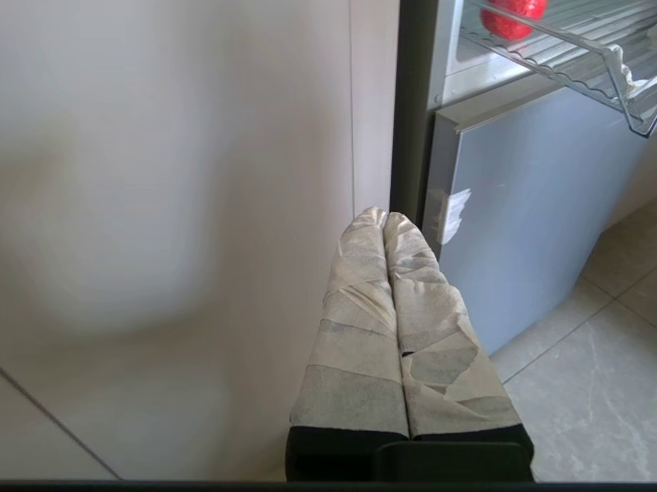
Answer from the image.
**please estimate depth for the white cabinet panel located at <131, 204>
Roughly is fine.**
17 inches.

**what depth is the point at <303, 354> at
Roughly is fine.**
31 inches.

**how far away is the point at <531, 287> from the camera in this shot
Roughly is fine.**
40 inches.

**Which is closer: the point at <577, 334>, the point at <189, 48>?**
The point at <189, 48>.

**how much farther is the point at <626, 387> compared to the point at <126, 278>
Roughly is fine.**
24 inches.

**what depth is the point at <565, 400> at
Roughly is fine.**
43 inches.

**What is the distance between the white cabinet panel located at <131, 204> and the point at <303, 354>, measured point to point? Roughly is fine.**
17 inches.

